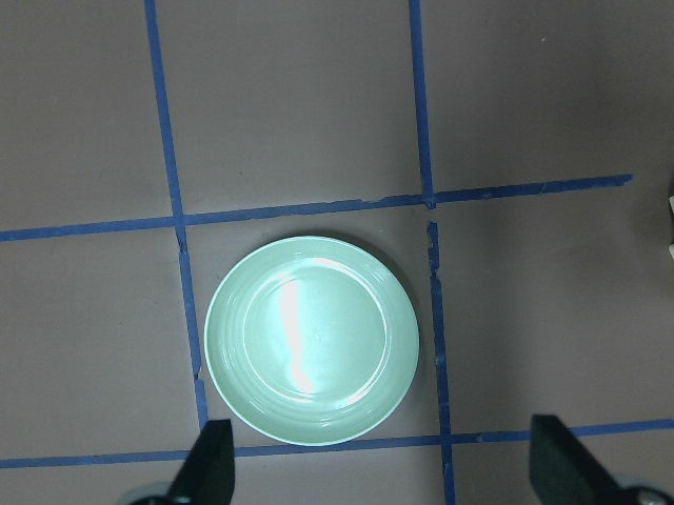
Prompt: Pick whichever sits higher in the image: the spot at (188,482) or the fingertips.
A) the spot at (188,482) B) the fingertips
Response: B

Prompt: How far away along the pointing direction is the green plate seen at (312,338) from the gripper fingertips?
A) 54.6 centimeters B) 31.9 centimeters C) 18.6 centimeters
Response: B

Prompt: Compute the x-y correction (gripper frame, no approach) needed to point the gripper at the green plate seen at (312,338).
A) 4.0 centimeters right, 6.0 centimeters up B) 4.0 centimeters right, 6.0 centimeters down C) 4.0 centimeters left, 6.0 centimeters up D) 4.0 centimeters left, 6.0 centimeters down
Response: D

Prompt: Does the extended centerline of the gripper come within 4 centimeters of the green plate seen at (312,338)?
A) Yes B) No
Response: B

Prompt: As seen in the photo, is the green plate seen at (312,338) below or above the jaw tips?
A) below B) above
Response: B

